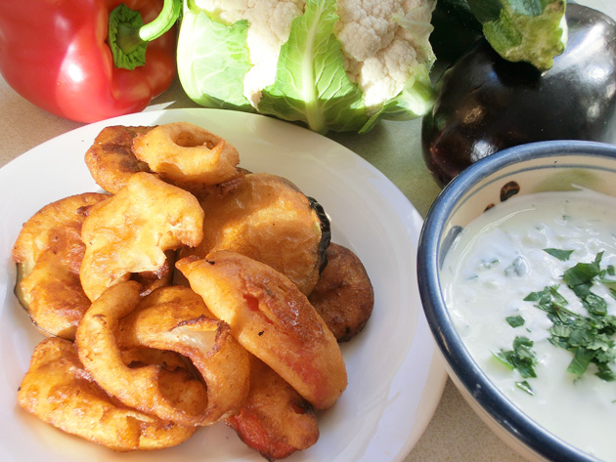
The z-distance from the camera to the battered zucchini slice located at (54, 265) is four hundred forty-seven millimetres.
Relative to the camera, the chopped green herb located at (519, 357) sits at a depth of three hundred seventy-two millimetres.
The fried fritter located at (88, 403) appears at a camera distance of three hundred ninety-four millimetres.
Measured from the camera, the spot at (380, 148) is five hundred ninety-two millimetres away.
